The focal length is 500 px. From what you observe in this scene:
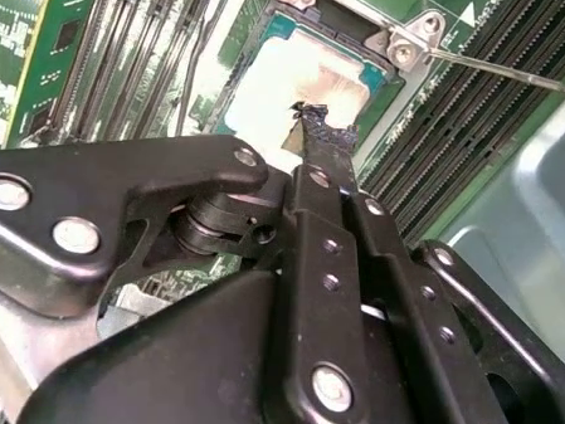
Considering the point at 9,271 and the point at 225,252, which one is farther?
the point at 225,252

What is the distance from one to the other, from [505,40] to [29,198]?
0.165m

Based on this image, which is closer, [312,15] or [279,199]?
[279,199]

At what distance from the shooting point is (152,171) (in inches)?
3.59

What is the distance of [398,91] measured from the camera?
0.605ft

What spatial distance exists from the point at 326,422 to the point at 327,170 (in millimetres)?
85

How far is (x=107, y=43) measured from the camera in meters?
0.169

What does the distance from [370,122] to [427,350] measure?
125 millimetres

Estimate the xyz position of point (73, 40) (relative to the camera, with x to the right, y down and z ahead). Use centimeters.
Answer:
(-6.9, -5.7, 16.1)

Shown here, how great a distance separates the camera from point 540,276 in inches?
6.78

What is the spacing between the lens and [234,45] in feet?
0.565

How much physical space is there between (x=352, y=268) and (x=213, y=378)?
3.6cm

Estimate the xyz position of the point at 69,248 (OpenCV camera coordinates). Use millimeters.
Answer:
(-28, 5, 67)

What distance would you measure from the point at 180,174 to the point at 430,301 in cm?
5.3

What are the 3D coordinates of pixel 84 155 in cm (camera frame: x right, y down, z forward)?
(-3.4, -1.0, 8.5)

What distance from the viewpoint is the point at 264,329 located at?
76 millimetres

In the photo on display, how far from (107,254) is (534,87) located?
0.171m

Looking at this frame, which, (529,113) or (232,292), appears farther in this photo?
(529,113)

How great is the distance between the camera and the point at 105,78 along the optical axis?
17.7 centimetres

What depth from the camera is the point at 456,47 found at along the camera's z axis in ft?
0.576

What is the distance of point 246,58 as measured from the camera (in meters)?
0.173

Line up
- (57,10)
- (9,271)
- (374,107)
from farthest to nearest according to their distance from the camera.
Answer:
(374,107) > (57,10) > (9,271)

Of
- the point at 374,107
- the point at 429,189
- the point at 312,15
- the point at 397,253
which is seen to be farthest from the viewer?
the point at 429,189
